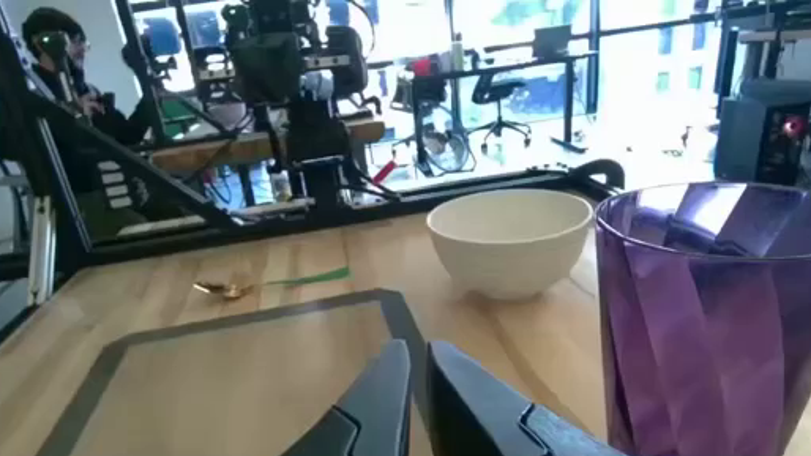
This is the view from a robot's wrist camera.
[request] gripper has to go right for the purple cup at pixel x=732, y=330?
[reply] Yes.
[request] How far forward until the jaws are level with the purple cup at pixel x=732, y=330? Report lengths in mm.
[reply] 58 millimeters.
